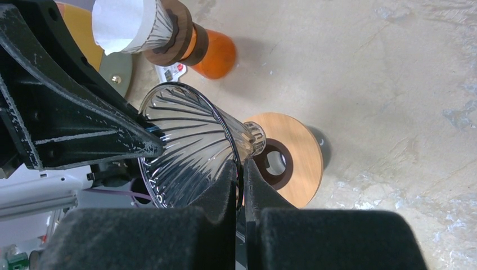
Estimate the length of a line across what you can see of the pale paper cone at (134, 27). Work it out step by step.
Actual size ≈ 10.2 cm
Edges: (92, 27), (173, 27)
Apparent size = 173 − 92 = 81 px
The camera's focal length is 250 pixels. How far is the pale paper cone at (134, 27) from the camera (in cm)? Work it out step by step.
Distance = focal length × actual size ÷ apparent size = 250 × 10.2 ÷ 81 = 31.5 cm
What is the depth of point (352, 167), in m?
0.37
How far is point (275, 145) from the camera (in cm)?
27.4
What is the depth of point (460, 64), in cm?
30.3
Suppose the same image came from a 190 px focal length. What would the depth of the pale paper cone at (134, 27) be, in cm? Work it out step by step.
Distance = focal length × actual size ÷ apparent size = 190 × 10.2 ÷ 81 = 23.9 cm
